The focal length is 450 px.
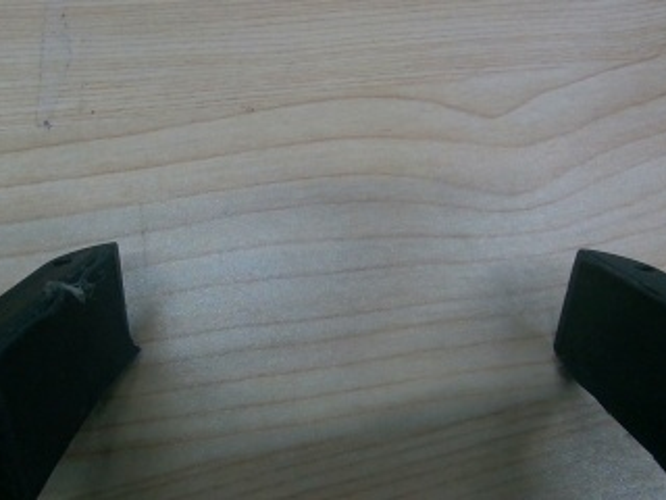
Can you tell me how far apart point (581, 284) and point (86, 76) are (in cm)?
13.4

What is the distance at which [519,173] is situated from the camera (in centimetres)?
12.0

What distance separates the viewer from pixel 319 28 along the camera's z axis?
0.138 m

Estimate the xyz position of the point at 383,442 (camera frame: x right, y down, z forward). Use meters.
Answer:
(0.010, 0.038, 0.090)

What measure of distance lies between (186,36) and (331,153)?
61 mm

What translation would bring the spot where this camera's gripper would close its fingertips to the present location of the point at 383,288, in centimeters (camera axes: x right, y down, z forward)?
(1.0, 0.1, -1.0)

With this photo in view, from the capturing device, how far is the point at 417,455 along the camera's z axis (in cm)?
8.9

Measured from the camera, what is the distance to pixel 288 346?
0.097 m

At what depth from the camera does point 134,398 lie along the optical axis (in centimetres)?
9.0

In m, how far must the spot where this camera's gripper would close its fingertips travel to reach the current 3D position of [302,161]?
0.032

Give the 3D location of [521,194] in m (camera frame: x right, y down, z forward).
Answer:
(0.047, -0.014, 0.117)

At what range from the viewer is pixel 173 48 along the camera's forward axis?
5.16 inches

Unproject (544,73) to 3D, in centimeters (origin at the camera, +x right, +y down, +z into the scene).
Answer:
(6.1, -5.1, 13.6)

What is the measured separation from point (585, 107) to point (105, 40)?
0.141m

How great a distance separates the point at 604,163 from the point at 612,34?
0.051 meters

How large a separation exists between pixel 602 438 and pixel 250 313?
0.076 m

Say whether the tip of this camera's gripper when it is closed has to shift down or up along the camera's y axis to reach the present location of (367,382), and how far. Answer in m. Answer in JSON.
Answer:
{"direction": "down", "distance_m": 0.020}

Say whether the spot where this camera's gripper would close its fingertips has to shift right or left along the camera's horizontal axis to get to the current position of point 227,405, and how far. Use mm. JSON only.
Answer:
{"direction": "left", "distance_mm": 23}

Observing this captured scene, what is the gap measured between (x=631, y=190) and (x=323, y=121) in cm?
8.1

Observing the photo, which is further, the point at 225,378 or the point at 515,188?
the point at 515,188

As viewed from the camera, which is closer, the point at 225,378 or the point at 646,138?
the point at 225,378

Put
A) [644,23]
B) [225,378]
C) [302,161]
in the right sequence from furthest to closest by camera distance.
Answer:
[644,23] → [302,161] → [225,378]

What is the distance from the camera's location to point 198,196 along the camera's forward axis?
111 millimetres

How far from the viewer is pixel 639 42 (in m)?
0.143

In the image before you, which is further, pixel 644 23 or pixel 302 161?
pixel 644 23

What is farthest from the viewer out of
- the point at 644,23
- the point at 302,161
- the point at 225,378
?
the point at 644,23

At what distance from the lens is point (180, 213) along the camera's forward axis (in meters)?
0.108
